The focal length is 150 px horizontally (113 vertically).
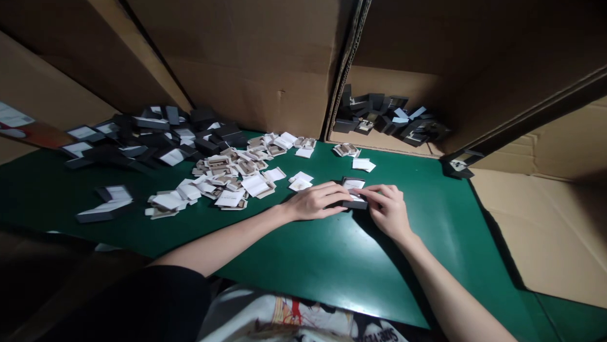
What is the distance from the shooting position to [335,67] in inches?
10.42

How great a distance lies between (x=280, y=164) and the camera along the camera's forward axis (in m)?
0.392

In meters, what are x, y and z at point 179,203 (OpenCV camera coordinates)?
(-0.227, 0.079, 0.288)

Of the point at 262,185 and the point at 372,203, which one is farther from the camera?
the point at 262,185

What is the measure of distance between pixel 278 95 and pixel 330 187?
0.283m

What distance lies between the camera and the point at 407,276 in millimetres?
253

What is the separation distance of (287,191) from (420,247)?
269 millimetres

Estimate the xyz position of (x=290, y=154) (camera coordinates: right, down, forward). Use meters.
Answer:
(-0.036, -0.058, 0.412)

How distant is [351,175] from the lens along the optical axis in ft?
1.249

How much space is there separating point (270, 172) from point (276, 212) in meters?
0.132

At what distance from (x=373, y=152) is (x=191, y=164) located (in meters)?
0.494

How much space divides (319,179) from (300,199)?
0.106 meters

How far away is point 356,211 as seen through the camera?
308mm

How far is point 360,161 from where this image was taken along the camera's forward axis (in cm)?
40.3

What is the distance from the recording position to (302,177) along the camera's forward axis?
1.187 ft

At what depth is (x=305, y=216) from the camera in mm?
274

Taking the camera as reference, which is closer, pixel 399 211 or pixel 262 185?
pixel 399 211

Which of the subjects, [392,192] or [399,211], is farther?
[392,192]

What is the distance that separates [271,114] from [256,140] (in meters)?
0.097

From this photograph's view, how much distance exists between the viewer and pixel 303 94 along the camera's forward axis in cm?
32.1

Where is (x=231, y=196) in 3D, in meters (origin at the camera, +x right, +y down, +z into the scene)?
(-0.140, 0.065, 0.303)
